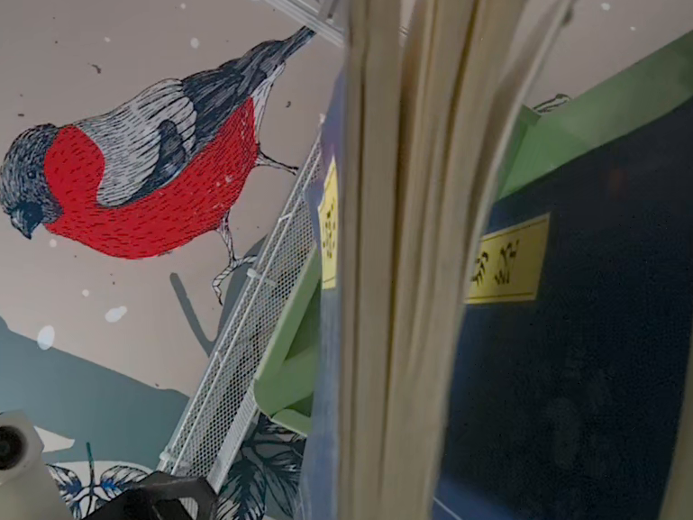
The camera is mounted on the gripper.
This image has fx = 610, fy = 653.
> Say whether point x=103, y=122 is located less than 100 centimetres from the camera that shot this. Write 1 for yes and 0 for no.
1
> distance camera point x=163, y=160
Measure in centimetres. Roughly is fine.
72
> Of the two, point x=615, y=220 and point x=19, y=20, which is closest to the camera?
point x=615, y=220
